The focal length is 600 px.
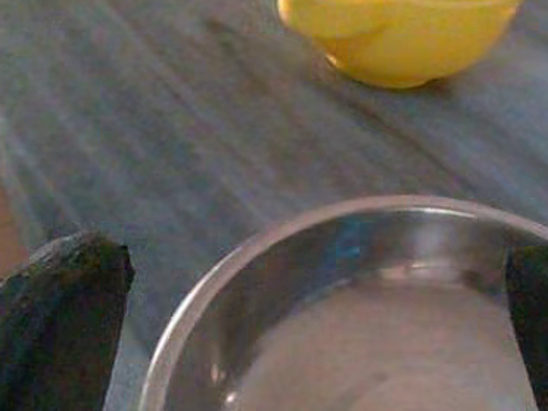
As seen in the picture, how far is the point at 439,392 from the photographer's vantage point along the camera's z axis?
15.8 cm

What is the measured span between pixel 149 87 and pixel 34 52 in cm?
5.6

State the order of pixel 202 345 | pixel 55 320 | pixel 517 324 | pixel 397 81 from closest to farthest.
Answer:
pixel 55 320 → pixel 517 324 → pixel 202 345 → pixel 397 81

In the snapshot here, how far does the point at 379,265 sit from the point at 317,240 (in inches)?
0.92

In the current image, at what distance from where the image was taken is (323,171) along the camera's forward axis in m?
0.222

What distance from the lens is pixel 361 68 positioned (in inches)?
10.09

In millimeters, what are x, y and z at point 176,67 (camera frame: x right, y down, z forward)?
(-42, -60, 259)

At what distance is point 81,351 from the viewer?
0.260 ft

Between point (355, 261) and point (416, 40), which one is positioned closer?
point (355, 261)

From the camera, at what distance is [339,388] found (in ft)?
0.510

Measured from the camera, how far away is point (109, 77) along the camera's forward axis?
25.1 centimetres

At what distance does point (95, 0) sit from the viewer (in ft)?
0.956

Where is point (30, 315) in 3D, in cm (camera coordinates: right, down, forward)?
(-2.8, 1.3, 6.9)

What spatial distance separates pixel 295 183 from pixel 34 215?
90mm

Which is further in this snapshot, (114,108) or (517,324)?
(114,108)

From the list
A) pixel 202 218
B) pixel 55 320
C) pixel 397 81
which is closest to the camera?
pixel 55 320

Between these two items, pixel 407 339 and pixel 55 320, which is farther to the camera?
pixel 407 339

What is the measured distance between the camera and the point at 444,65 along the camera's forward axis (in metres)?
0.255

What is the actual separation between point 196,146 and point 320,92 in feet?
0.202

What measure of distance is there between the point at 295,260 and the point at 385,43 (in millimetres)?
120

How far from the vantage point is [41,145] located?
8.73 inches

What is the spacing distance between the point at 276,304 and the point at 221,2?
0.605ft

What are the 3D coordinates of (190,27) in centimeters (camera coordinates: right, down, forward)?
(-3.8, -8.3, 28.0)
